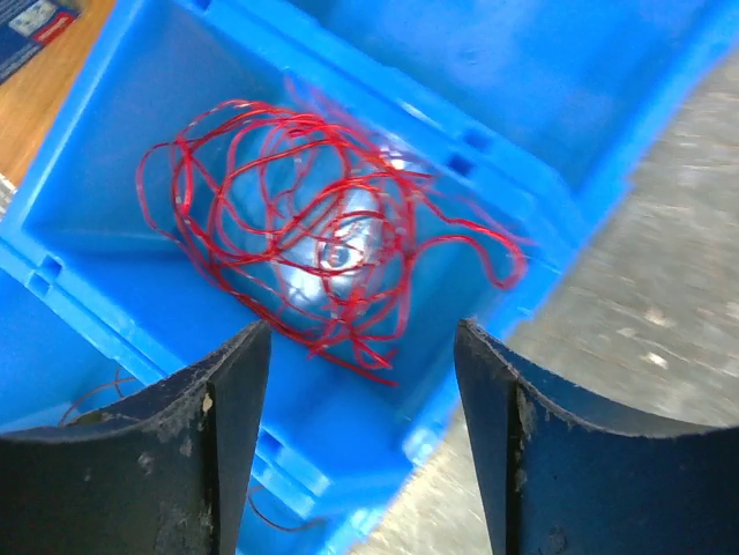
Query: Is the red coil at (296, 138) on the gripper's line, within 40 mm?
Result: Nope
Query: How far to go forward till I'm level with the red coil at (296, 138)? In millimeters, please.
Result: 180 mm
